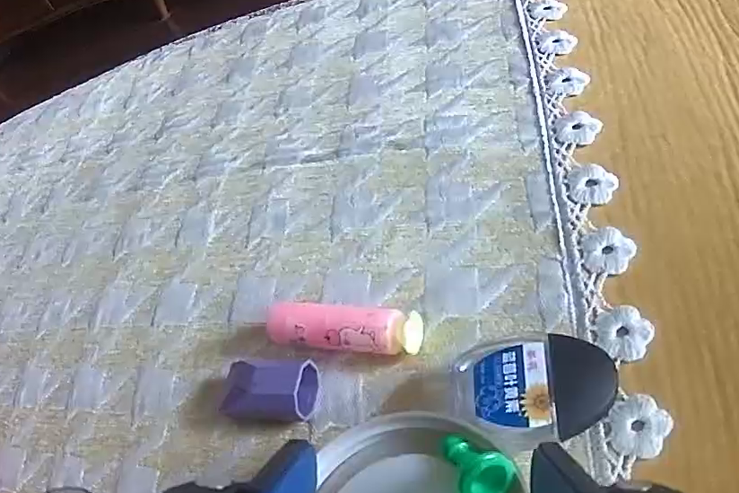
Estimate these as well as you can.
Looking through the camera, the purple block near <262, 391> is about 9.0 in away.
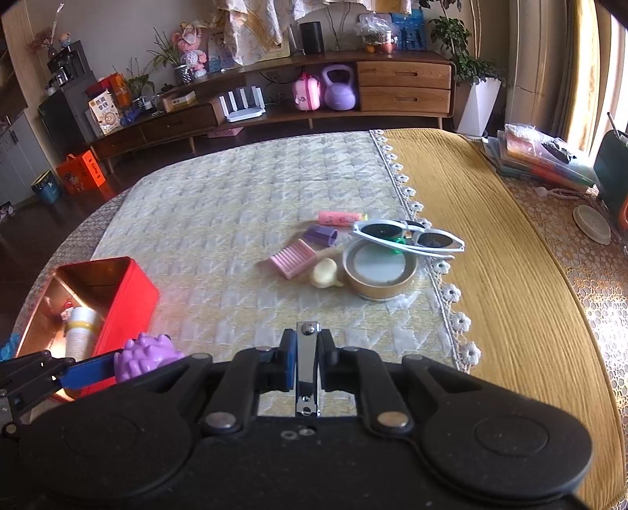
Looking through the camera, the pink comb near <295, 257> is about 13.0 in away.
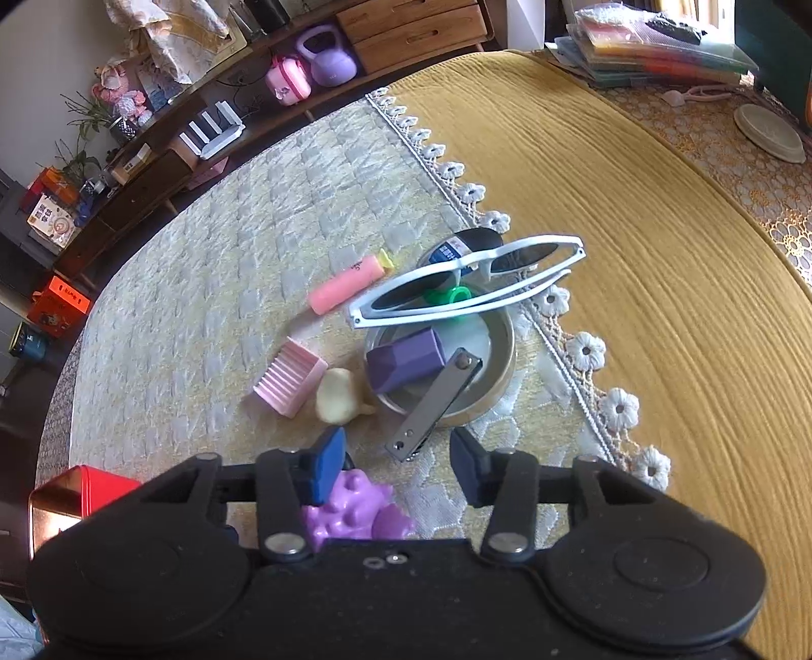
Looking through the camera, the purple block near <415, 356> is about 6.6 in away.
